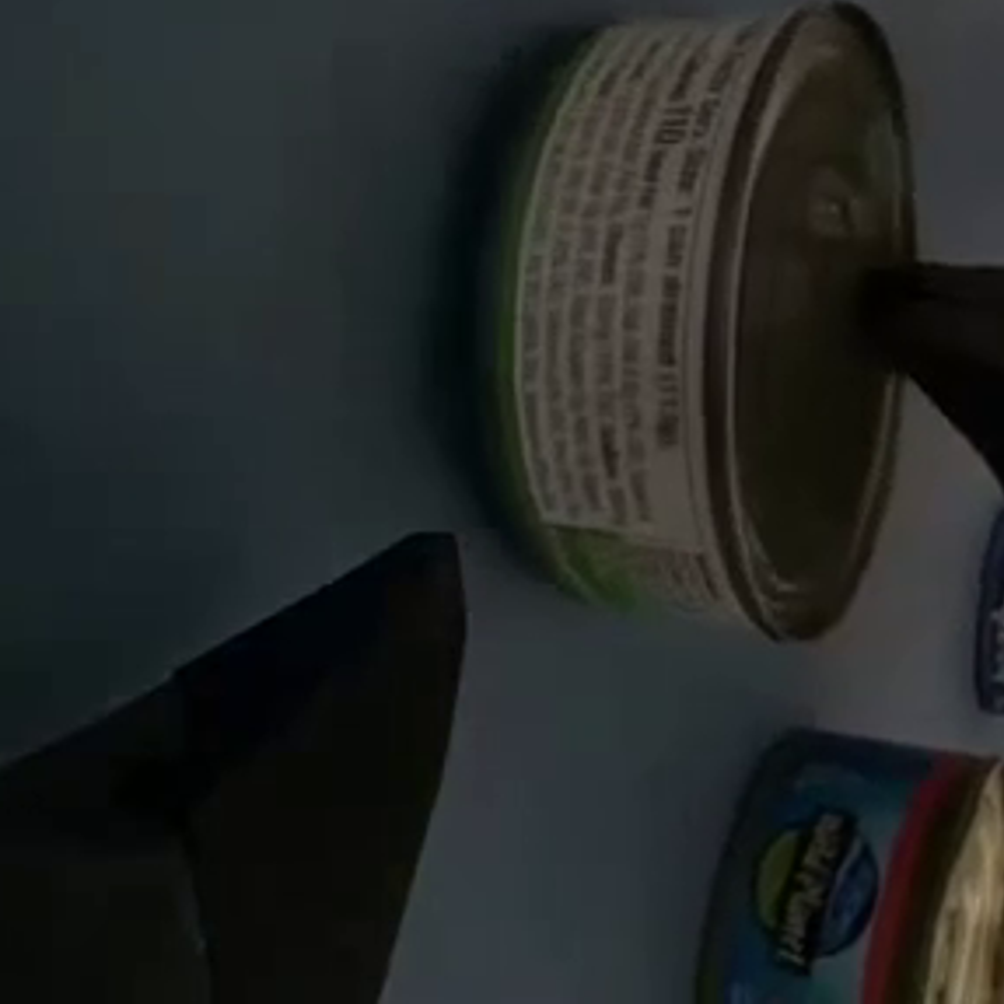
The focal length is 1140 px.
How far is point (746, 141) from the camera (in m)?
0.14
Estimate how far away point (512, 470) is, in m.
0.15
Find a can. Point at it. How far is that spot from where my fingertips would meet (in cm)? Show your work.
Where the fingertips would meet: at (780, 582), depth ≈ 11.0 cm
Can: at (694, 393), depth ≈ 13.4 cm
Ahead = object depth − fingertip depth = 13.4 − 11.0 = 2.4 cm
Right of the fingertips ≈ -0.8 cm
Down from the fingertips ≈ -1.8 cm
Straight-line distance = √(ahead² + right² + down²) = √(2.4² + (-0.8)² + (-1.8)²) = 3.1 cm
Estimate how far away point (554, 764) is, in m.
0.17
